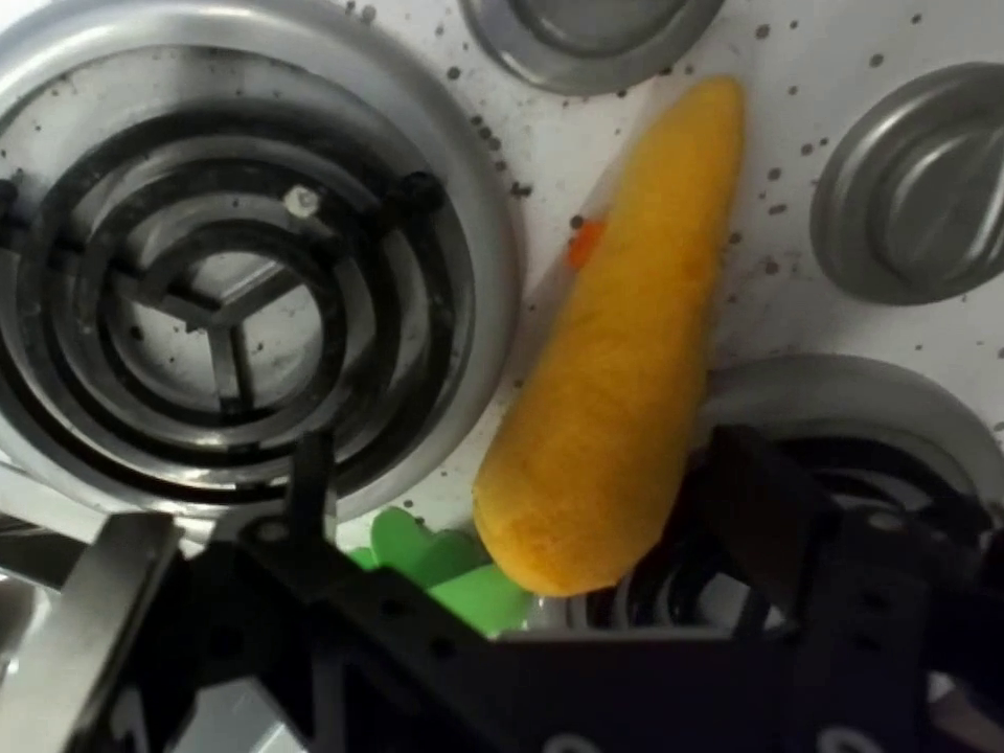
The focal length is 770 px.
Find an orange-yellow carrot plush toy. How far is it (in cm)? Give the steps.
Location: (615, 356)
Endpoints: (532, 593), (742, 90)
Size in the image = √((742 − 532)² + (593 − 90)²) = 545 px
True size ≈ 11.3 cm
Distance from the camera = focal length × true size ÷ size in the image = 770 × 11.3 ÷ 545 = 16.0 cm
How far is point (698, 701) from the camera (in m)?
0.09
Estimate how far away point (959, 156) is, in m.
0.16
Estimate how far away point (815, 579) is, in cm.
13.1
